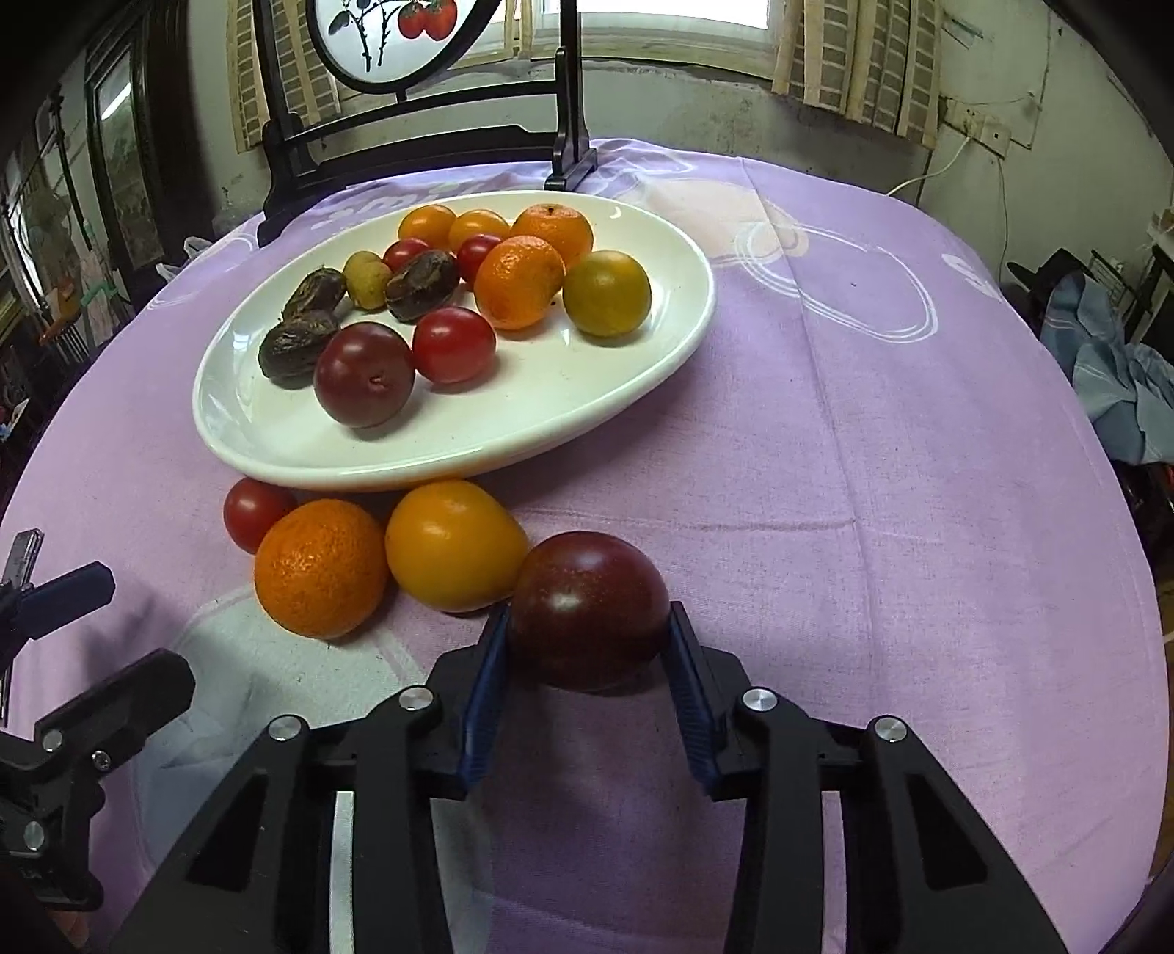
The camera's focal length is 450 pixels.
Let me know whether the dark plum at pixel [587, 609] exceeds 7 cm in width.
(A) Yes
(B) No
(B) No
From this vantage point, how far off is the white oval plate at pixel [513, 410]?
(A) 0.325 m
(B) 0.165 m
(B) 0.165 m
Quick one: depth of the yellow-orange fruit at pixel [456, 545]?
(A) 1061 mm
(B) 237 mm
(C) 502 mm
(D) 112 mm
(D) 112 mm
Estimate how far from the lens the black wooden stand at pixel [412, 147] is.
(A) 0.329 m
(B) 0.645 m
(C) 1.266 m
(A) 0.329 m
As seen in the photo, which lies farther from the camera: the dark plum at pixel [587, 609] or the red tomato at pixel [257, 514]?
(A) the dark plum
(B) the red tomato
(B) the red tomato
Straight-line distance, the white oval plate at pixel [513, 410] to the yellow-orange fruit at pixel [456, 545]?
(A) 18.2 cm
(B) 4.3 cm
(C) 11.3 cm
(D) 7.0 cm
(D) 7.0 cm
